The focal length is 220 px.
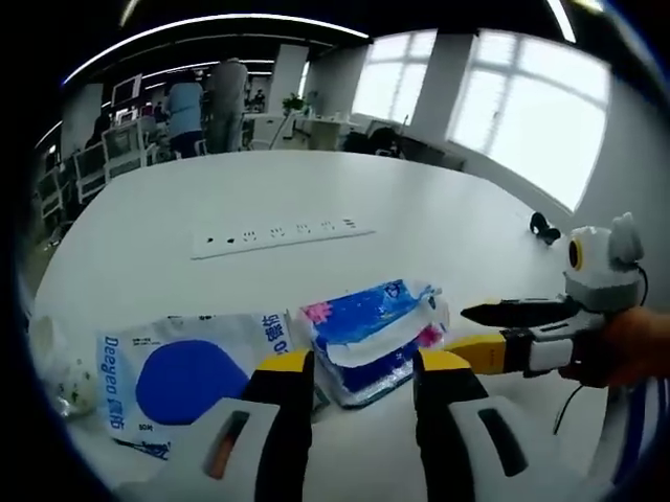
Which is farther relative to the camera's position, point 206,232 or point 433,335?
point 206,232

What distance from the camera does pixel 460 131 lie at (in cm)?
213.7

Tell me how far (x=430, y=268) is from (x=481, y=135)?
8.140 feet

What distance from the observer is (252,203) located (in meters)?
0.378

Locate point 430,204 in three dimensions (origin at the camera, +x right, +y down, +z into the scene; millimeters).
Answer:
(205, -148, 573)

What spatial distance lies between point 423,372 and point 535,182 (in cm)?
239.2

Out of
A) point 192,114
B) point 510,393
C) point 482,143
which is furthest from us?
point 482,143

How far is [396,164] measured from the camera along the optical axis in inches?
34.88

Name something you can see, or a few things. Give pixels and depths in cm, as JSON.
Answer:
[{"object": "blue tissue pack", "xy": [371, 334], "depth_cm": 17.4}]

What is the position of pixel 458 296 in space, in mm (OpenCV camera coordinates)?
(147, 55, 294)

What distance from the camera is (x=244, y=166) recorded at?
0.536 m

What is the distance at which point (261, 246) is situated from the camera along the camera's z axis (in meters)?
0.289

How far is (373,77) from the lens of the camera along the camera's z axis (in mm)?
3020

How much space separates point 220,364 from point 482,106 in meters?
2.888

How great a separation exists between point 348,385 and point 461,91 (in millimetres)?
2991

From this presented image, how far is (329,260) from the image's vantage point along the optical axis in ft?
0.975

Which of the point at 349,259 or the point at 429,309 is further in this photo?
the point at 349,259

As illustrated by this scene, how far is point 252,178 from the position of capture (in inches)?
18.69
